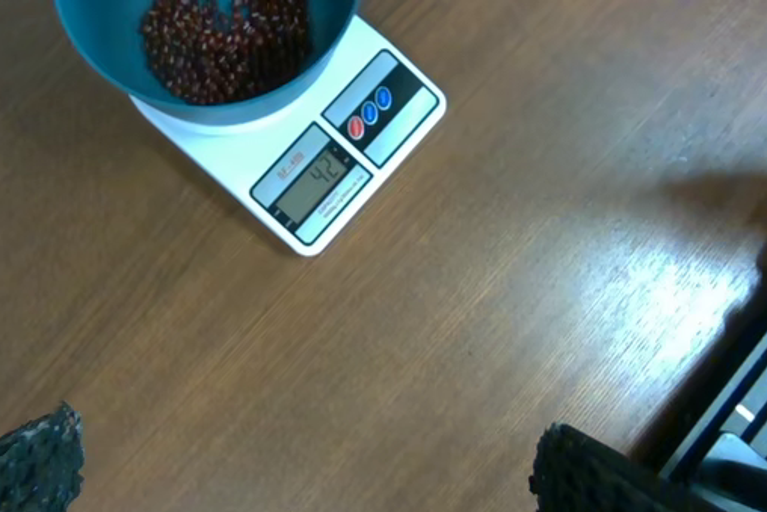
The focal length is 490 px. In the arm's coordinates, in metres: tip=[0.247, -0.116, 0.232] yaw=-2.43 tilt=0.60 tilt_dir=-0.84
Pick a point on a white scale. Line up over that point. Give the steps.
White scale: pixel (304, 160)
Spot straight below the gripper: (319, 373)
Error right in the image ≈ -0.012 m
Error up in the image ≈ 0.142 m
Image right, in the arm's axes = (cos(yaw), sin(yaw)) = (cos(-2.43), sin(-2.43)) = (-0.757, -0.653)
Image up, in the arm's axes = (-sin(yaw), cos(yaw)) = (0.653, -0.757)
Move = error right × image right + error up × image up = -0.012 × (-0.757, -0.653) + 0.142 × (0.653, -0.757) = (0.102, -0.100) m
New position = tip + move = (0.247, -0.116) + (0.102, -0.100) = (0.349, -0.216) m
Distance to move = √(0.102² + (-0.100)²) = 0.143 m
Lined up before moving (within 0.02 m)? 0.143 ≥ 0.02, so no
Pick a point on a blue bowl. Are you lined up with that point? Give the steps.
Blue bowl: pixel (101, 21)
Spot straight below the gripper: (319, 373)
Error right in the image ≈ -0.132 m
Error up in the image ≈ 0.208 m
Image right, in the arm's axes = (cos(yaw), sin(yaw)) = (cos(-2.43), sin(-2.43)) = (-0.757, -0.653)
Image up, in the arm's axes = (-sin(yaw), cos(yaw)) = (0.653, -0.757)
Move = error right × image right + error up × image up = -0.132 × (-0.757, -0.653) + 0.208 × (0.653, -0.757) = (0.236, -0.071) m
New position = tip + move = (0.247, -0.116) + (0.236, -0.071) = (0.483, -0.187) m
Distance to move = √(0.236² + (-0.071)²) = 0.246 m
Lined up (within 0.02 m)? 0.246 ≥ 0.02, so no
